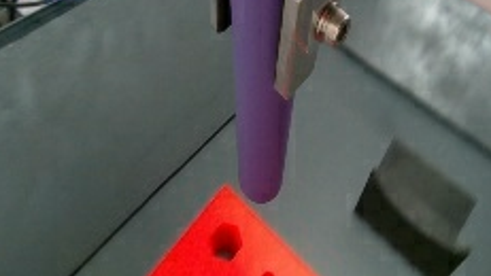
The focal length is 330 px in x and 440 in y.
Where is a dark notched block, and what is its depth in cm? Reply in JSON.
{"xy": [428, 202], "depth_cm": 46.8}
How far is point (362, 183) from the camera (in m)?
0.49
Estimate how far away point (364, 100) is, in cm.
58.2
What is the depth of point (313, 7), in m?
0.11
